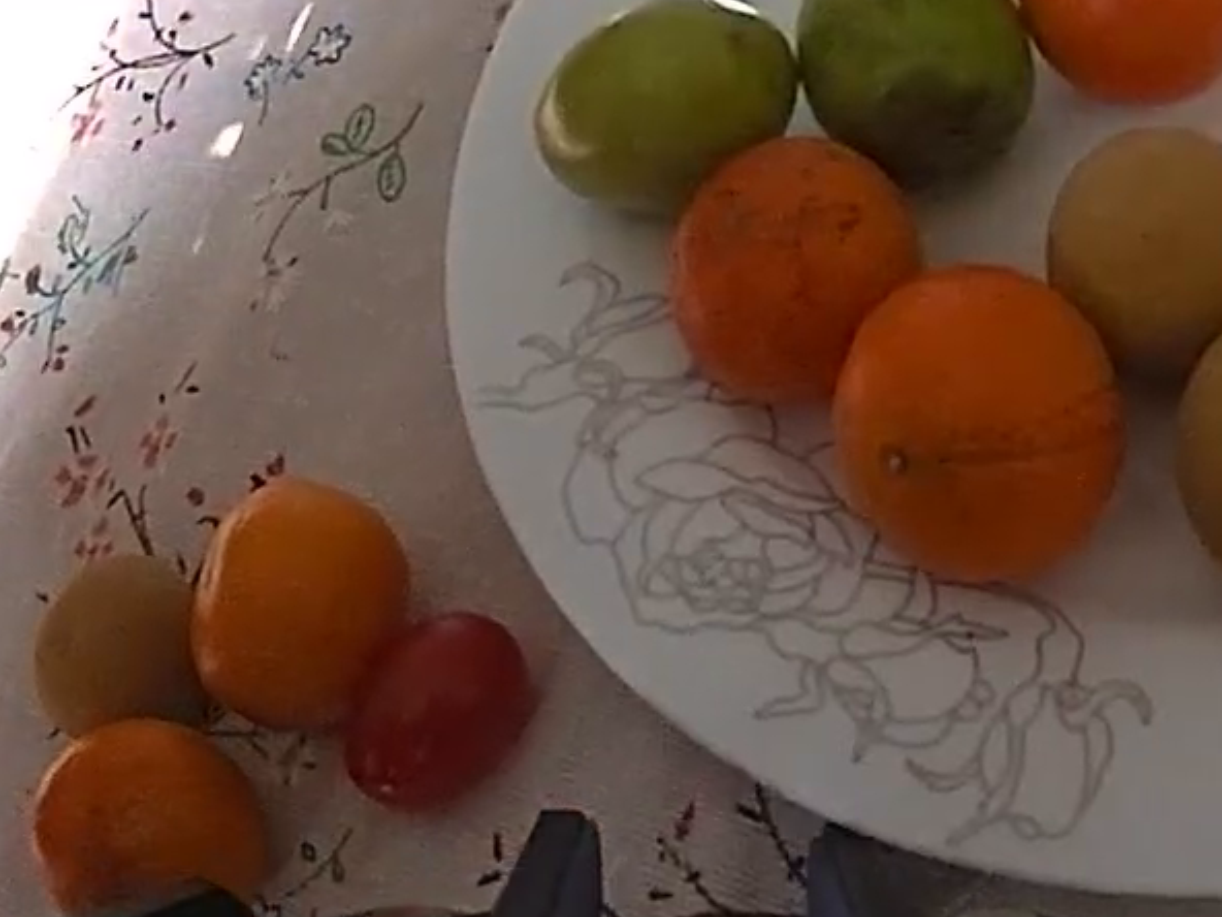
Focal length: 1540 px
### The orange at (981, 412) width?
I'd estimate 0.030 m.

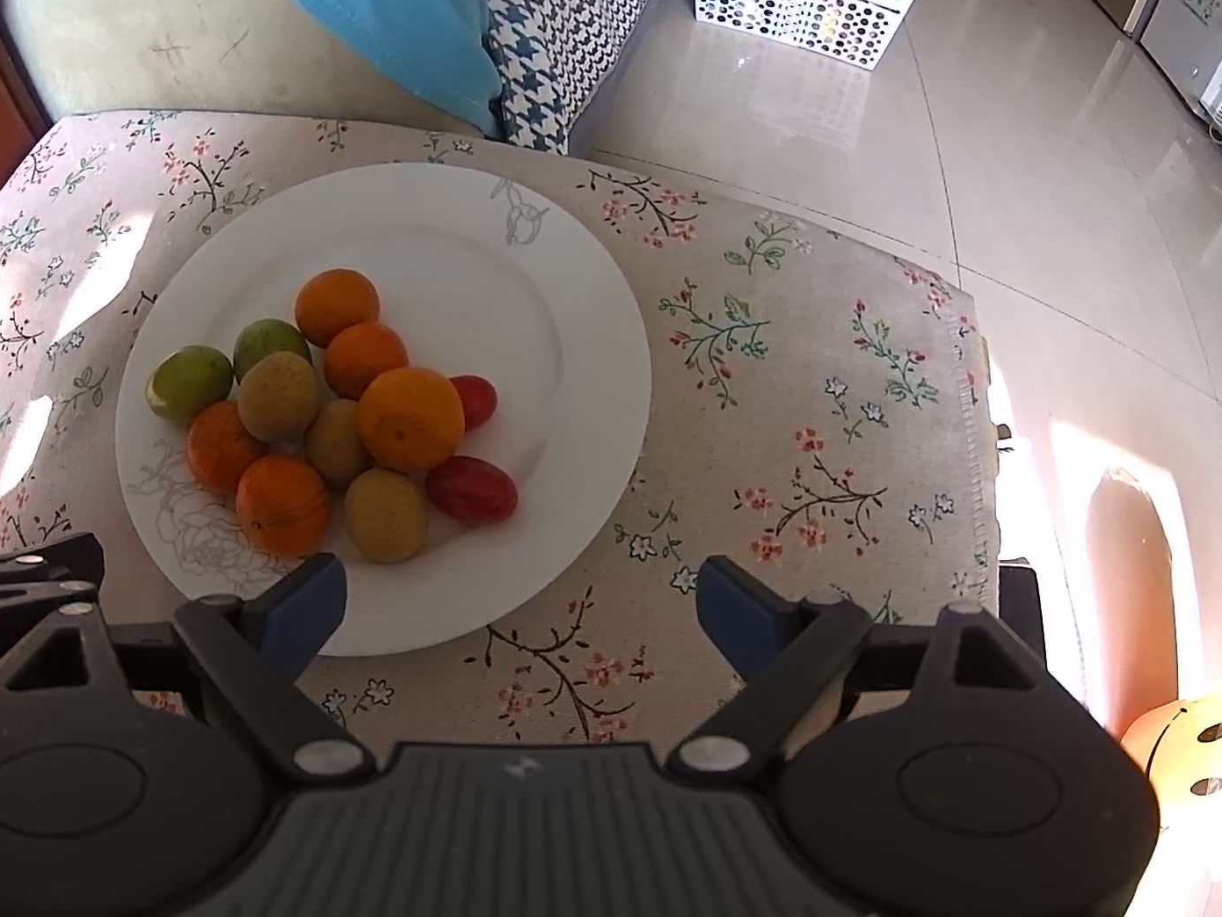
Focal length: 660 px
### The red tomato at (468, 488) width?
I'd estimate 0.027 m.

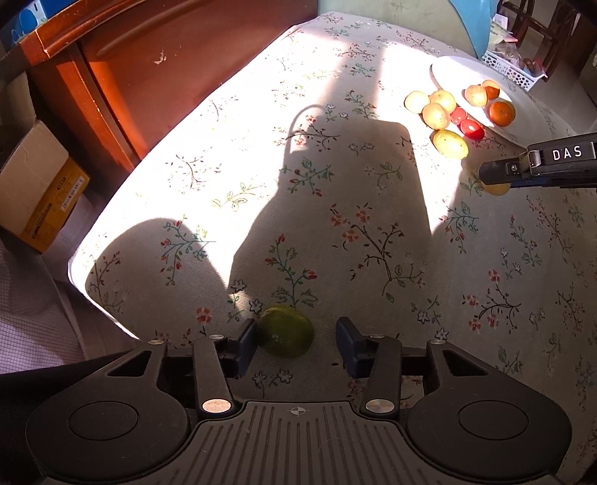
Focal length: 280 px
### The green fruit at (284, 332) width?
I'd estimate 0.031 m.

